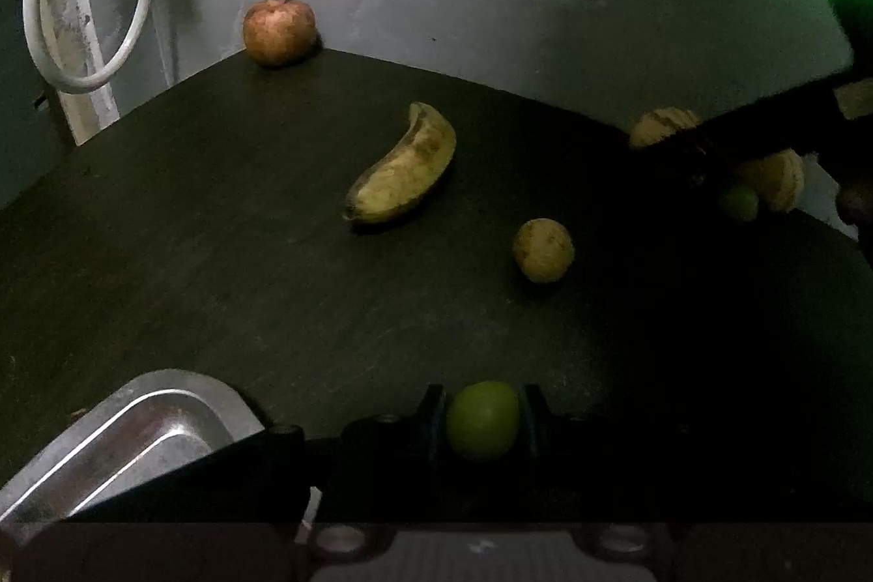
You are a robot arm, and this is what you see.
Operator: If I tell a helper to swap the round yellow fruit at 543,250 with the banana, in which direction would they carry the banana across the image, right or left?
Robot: Right.
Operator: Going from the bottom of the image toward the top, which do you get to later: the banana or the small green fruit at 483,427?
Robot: The banana.
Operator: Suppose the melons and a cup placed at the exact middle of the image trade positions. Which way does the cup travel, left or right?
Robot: Right.
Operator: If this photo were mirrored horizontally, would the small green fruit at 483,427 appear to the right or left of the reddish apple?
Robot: Left.
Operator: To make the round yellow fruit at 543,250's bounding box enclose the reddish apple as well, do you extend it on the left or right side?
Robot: Left.
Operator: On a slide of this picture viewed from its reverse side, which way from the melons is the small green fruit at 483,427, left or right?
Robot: Right.
